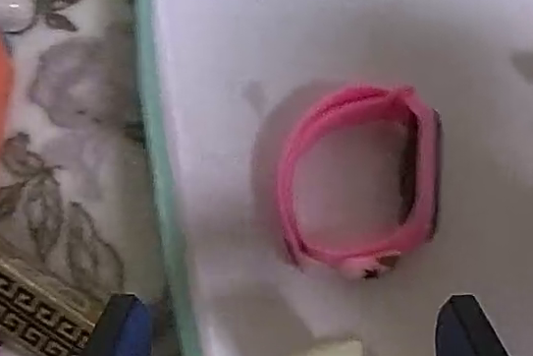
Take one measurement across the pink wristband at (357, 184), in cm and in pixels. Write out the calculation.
Physical size ≈ 6.2 cm
Edges: (353, 277), (362, 86)
Size in pixels = √((362 - 353)² + (277 - 86)²) = 191 px
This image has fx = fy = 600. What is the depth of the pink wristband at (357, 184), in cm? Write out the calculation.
Depth = focal length · physical size / size in pixels = 600 · 6.2 / 191 = 19.5 cm
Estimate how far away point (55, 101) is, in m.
0.20
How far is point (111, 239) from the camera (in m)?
0.19
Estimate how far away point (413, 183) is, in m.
0.18
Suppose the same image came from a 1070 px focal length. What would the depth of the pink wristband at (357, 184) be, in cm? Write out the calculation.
Depth = focal length · physical size / size in pixels = 1070 · 6.2 / 191 = 34.7 cm
